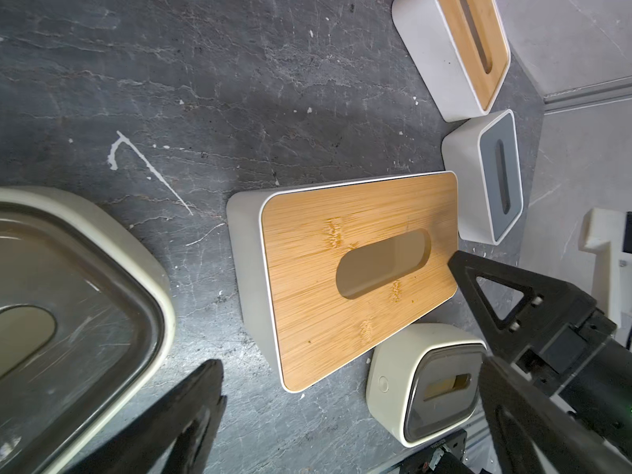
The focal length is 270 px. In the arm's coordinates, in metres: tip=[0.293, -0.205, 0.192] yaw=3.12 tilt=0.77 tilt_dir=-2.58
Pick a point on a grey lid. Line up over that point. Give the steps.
Grey lid: pixel (70, 323)
Spot straight below the gripper: (264, 305)
Error right in the image ≈ -0.085 m
Error up in the image ≈ 0.003 m
Image right, in the arm's axes = (cos(yaw), sin(yaw)) = (cos(3.12), sin(3.12)) = (-1.000, 0.022)
Image up, in the arm's axes = (-sin(yaw), cos(yaw)) = (-0.022, -1.000)
Move = error right × image right + error up × image up = -0.085 × (-1.000, 0.022) + 0.003 × (-0.022, -1.000) = (0.085, -0.005) m
Target = tip + move = (0.293, -0.205) + (0.085, -0.005) = (0.378, -0.210) m
Length of the move = √(0.085² + (-0.005)²) = 0.085 m
Lined up before the move (within 0.02 m)? 0.085 ≥ 0.02, so no
